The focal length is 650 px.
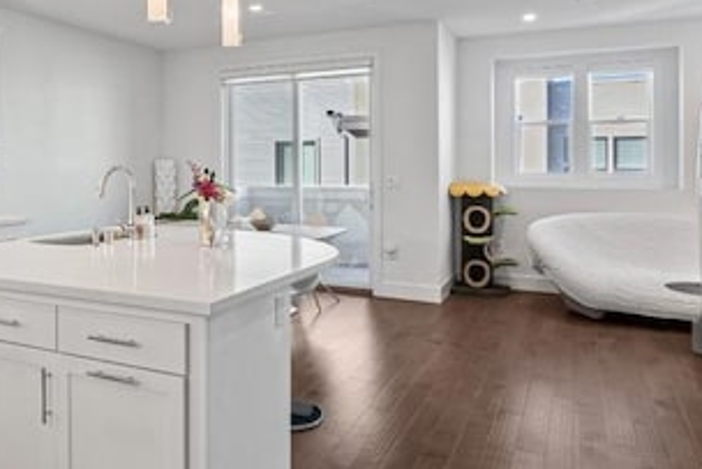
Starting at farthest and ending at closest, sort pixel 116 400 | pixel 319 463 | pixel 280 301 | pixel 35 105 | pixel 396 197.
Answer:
pixel 396 197 → pixel 35 105 → pixel 319 463 → pixel 280 301 → pixel 116 400

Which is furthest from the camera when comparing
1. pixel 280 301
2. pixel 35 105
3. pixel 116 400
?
pixel 35 105

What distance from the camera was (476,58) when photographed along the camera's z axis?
276 inches

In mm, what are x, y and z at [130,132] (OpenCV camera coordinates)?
(-2370, -1089, 6659)

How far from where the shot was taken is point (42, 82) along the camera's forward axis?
531 cm

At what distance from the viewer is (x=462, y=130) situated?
715cm

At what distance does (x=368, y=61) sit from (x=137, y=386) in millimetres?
4970

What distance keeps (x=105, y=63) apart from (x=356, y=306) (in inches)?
135

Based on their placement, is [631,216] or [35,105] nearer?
[35,105]

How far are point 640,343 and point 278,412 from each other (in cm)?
365

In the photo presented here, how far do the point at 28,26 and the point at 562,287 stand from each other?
5.03 meters

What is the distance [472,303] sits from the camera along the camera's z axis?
21.0 ft

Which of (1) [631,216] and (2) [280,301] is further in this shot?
(1) [631,216]

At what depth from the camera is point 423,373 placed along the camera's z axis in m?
4.31

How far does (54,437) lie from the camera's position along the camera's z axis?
2.12m

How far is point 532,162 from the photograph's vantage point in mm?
7095

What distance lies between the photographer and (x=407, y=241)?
642 centimetres

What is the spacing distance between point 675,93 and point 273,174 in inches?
152

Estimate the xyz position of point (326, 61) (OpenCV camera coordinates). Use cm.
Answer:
(-26, -176, 653)

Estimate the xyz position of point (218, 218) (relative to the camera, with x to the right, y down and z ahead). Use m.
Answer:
(-0.60, -0.08, 2.90)

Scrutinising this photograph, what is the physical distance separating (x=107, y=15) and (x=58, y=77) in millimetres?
774

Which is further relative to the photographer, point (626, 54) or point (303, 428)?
point (626, 54)

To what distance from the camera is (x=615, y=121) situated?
682 centimetres
